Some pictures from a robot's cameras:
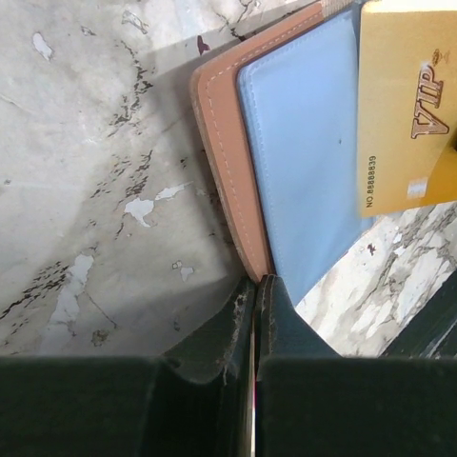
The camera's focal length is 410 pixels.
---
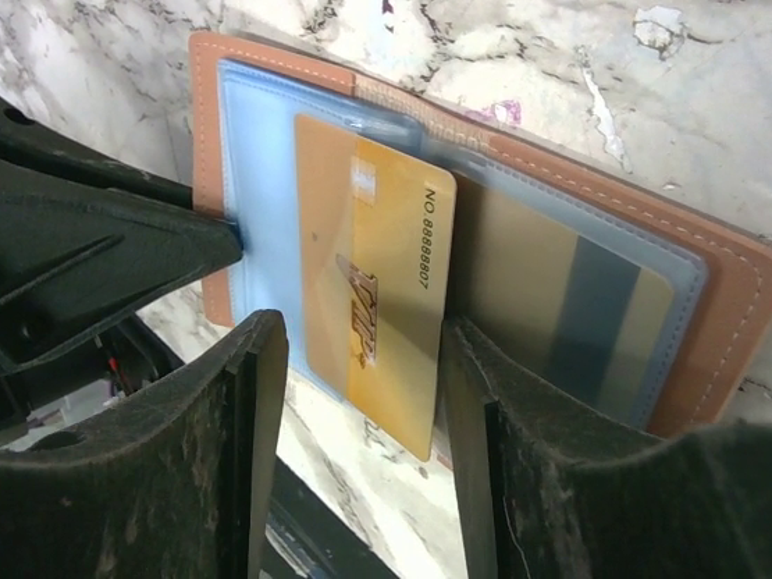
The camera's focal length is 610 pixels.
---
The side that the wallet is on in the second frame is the right.
